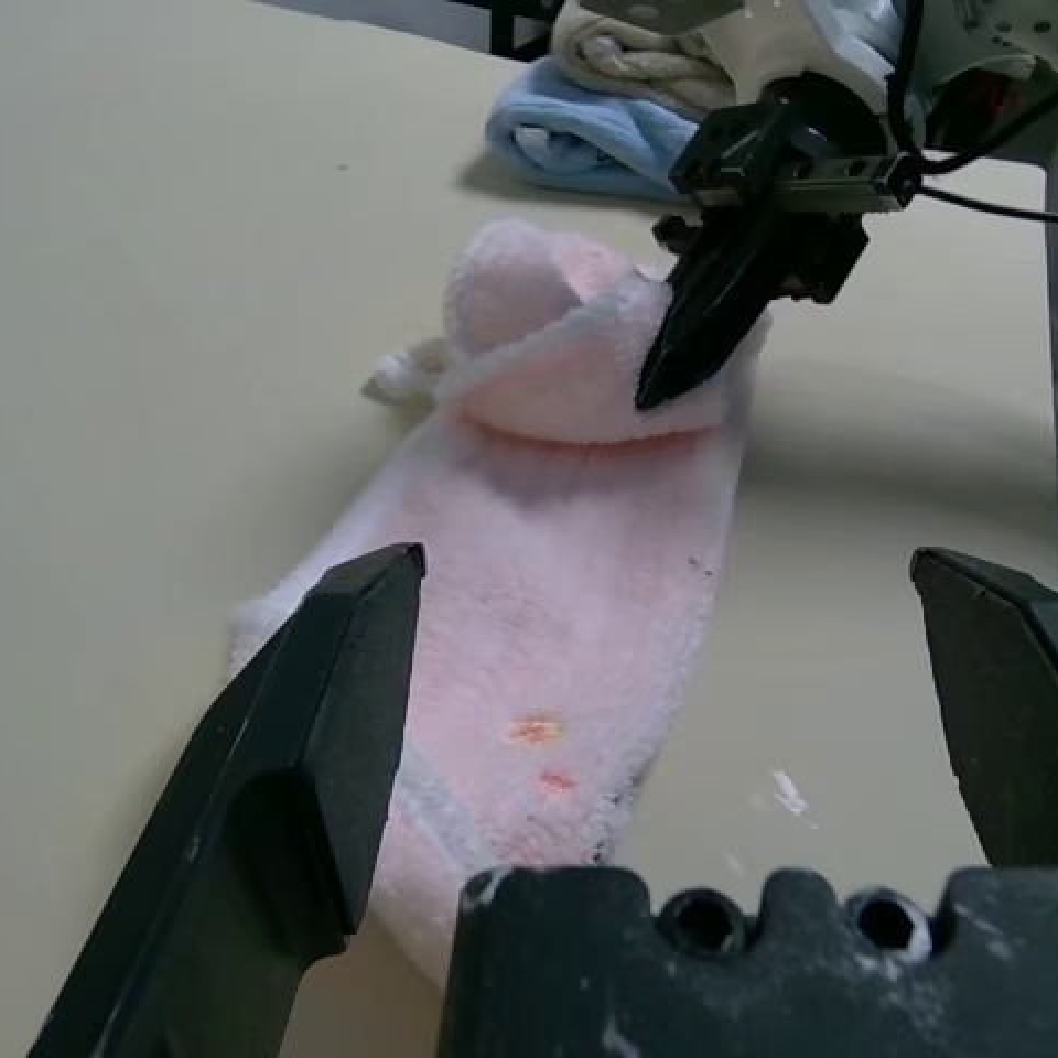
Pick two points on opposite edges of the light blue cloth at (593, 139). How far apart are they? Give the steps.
True span ≈ 5.5 cm
Edges: (573, 188), (611, 97)
Apparent span = √((611 - 573)² + (188 - 97)²) = 99 px
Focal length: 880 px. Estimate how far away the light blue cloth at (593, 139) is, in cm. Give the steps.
Distance = focal length × true span / apparent span = 880 × 5.5 / 99 = 48.9 cm
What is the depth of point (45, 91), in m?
0.563
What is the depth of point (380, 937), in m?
0.191
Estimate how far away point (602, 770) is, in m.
0.222
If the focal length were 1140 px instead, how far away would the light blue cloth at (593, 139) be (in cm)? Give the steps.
Distance = focal length × true span / apparent span = 1140 × 5.5 / 99 = 63.3 cm
